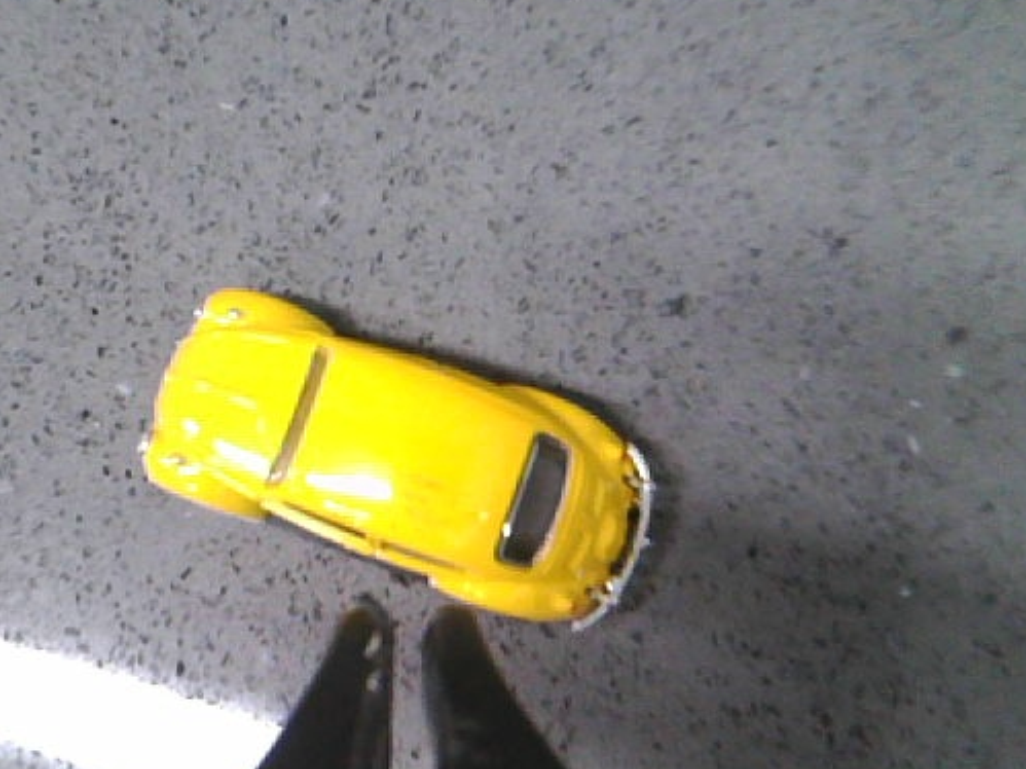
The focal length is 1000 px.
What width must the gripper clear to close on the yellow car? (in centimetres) 4.2 cm.
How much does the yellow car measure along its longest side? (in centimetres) 11.0 cm.
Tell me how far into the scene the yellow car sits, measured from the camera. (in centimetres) 19.7 cm.
